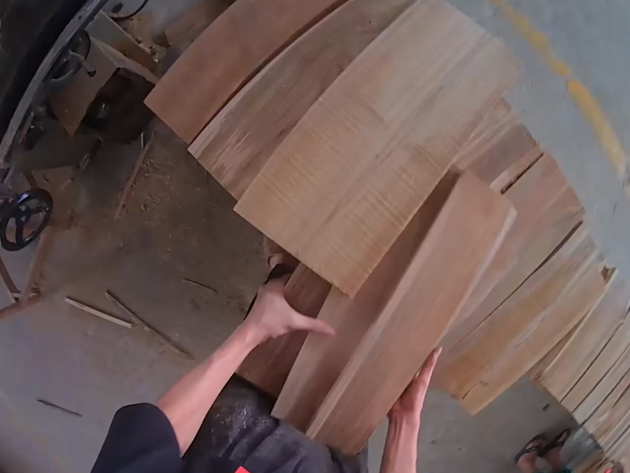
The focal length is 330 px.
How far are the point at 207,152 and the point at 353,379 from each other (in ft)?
1.482

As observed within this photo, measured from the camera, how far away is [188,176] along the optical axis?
1231 mm

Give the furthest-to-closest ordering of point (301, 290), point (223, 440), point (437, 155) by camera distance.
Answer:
1. point (301, 290)
2. point (437, 155)
3. point (223, 440)

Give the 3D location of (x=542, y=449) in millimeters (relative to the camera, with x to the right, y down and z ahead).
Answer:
(1272, 1197, 1251)

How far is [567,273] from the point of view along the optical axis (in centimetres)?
61.1

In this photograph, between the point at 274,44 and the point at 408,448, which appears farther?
the point at 274,44

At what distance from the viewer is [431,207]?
533 mm

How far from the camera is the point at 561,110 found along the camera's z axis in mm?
1045

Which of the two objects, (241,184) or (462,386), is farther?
(462,386)

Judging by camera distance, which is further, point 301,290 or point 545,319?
point 545,319

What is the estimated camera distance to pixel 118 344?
1.331 m

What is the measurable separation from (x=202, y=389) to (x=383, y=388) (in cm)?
28.6

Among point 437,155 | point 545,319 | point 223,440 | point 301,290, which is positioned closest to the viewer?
point 223,440

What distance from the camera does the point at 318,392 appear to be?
512 mm

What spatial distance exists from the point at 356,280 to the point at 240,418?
29.4 centimetres

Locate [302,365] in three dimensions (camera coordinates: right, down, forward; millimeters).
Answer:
(-24, 213, 520)

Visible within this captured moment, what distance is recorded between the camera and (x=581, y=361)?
0.844m

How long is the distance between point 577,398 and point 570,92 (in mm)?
1300

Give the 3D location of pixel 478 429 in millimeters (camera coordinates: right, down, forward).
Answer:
(798, 949, 1284)

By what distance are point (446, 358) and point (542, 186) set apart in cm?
42.9

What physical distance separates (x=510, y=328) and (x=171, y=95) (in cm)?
85.5

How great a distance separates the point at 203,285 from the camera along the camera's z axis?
1258mm

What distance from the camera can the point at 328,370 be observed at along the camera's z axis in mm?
517
